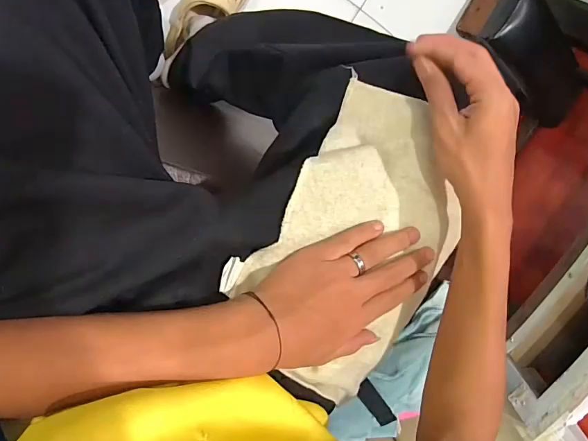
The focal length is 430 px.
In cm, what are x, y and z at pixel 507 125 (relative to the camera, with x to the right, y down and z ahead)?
(14.7, -6.6, 26.1)

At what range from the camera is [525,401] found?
1.957 feet

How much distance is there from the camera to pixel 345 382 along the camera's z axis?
37.2 cm

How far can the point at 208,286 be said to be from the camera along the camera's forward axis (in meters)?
0.30

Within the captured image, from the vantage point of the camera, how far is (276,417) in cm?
28.8

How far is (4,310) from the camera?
0.703ft

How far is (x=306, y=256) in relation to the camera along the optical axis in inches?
12.40

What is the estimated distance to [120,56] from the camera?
253mm

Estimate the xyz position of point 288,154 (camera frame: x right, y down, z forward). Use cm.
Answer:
(-0.4, -5.7, 36.4)

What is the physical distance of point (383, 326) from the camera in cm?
35.5

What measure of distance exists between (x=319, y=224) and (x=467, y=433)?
8.42 inches

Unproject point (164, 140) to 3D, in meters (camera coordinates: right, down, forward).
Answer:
(-0.208, -0.132, 0.662)

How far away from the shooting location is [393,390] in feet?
1.66

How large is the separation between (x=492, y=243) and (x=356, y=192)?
0.11 meters
